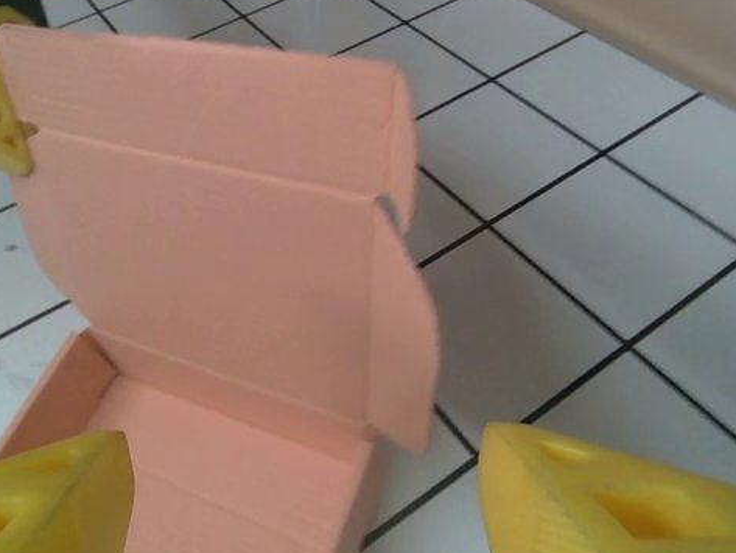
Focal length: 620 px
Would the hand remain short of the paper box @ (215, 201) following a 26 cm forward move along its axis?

No.

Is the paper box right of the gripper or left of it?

With the gripper as reference, the paper box sits to the left.

